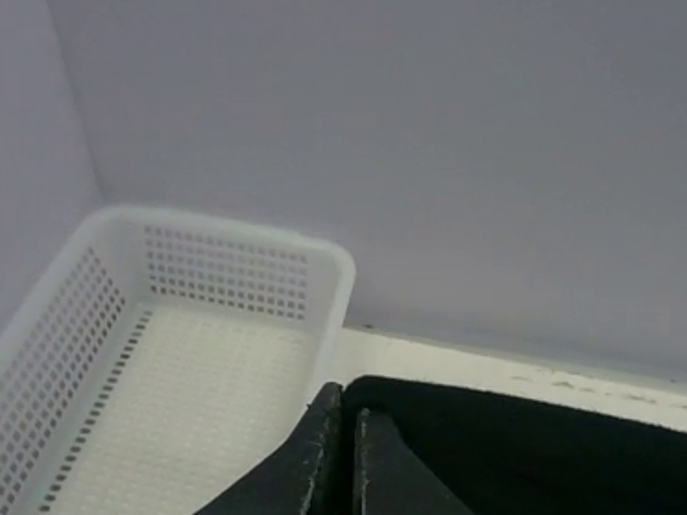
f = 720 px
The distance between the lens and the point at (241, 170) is 64.8 cm.
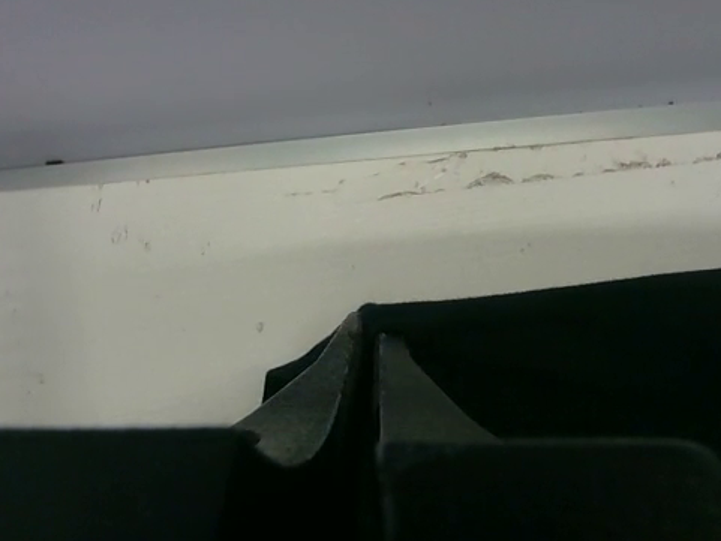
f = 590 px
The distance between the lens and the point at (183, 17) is 21.2 cm.
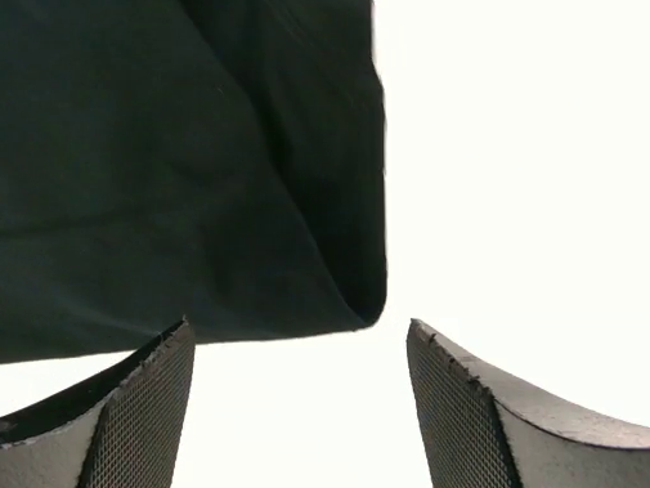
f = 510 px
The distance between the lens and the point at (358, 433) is 23.3 cm.
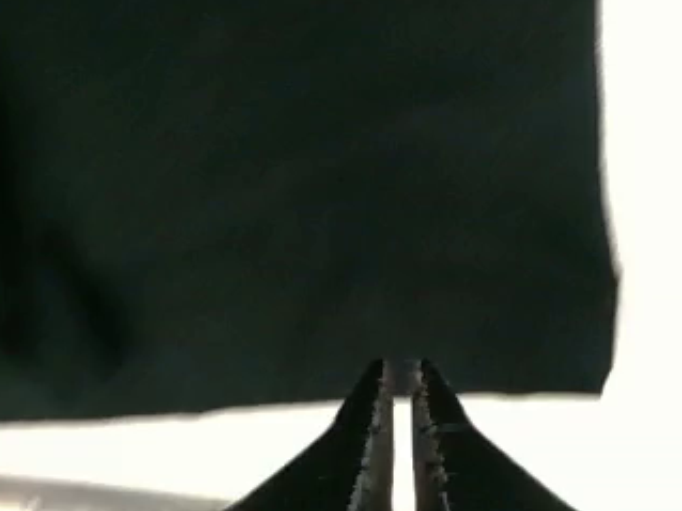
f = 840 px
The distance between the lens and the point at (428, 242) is 19.3 cm.
